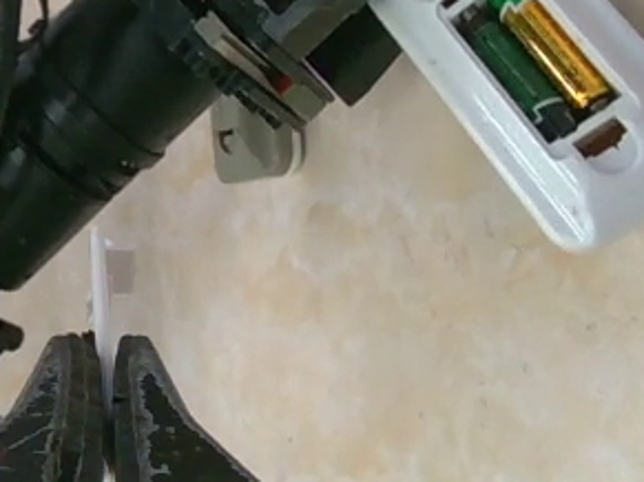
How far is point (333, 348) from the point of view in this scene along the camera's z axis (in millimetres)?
402

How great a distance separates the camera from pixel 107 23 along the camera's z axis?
28.2 cm

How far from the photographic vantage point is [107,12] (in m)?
0.282

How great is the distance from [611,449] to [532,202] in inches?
3.39

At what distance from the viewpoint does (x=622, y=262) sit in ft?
0.975

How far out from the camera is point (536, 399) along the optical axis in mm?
324

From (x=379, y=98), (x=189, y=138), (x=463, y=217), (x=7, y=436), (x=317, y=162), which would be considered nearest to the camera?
(x=7, y=436)

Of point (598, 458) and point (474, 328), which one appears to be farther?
point (474, 328)

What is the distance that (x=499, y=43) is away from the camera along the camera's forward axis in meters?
0.272

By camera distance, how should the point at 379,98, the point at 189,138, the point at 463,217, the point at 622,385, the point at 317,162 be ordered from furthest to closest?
the point at 189,138 → the point at 317,162 → the point at 379,98 → the point at 463,217 → the point at 622,385

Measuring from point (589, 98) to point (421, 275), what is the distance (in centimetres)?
11.5

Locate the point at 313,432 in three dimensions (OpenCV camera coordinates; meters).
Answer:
(-0.005, 0.081, 0.414)

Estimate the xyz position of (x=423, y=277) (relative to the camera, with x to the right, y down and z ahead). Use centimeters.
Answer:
(3.5, 1.3, 35.9)

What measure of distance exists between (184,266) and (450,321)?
17.8cm

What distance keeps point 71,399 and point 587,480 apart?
0.780 feet

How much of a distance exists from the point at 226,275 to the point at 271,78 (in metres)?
0.193

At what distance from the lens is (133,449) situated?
0.310 feet

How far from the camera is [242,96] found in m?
0.280

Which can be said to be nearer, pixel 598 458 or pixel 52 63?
pixel 52 63

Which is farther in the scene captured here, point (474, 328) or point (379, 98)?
point (379, 98)

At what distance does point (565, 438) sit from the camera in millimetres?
317

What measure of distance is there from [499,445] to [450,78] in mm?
130

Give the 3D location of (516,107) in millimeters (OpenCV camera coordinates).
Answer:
(50, -35, 267)
